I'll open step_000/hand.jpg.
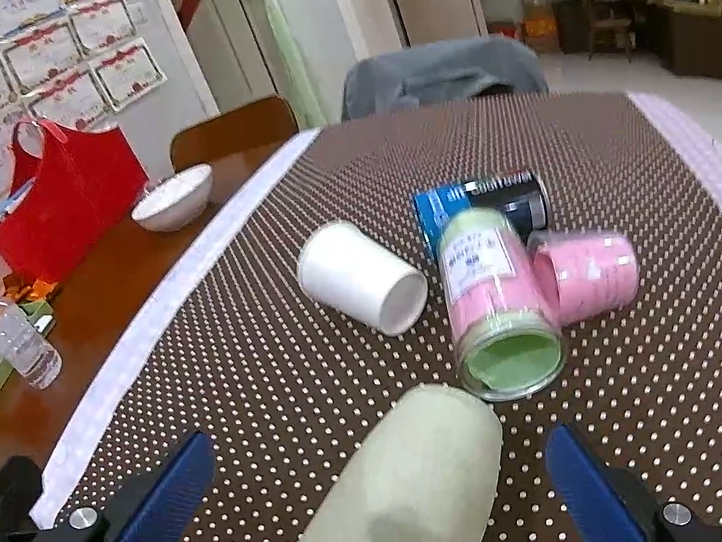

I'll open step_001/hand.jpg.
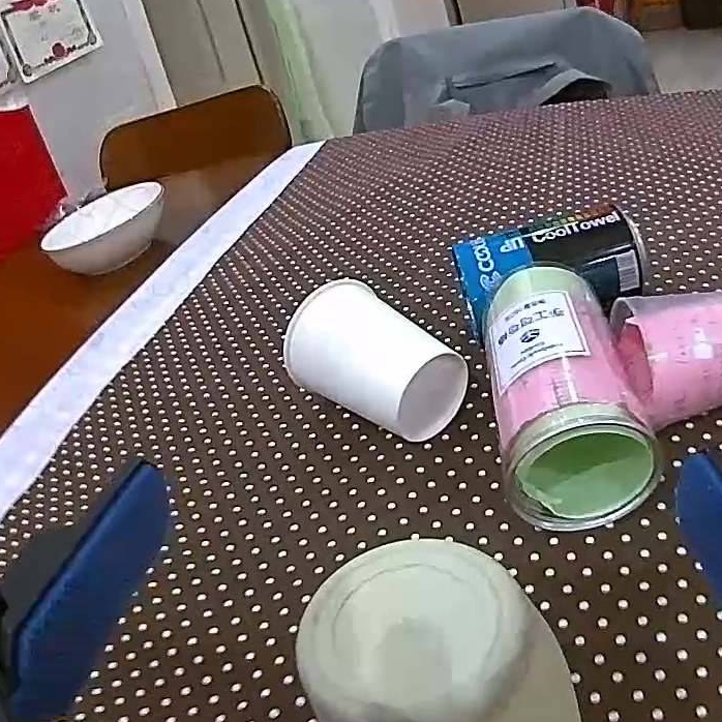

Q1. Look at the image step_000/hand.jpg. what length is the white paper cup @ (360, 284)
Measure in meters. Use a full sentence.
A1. The true length of the white paper cup @ (360, 284), not its pixel size, is 0.107 m.

